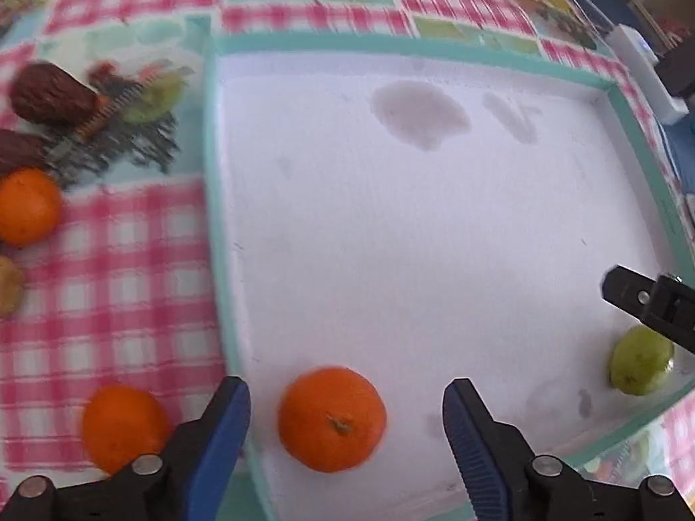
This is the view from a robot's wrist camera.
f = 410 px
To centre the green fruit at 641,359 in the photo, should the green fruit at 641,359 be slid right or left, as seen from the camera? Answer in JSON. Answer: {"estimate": "left"}
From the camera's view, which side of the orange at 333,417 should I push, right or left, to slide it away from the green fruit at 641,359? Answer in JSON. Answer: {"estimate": "right"}
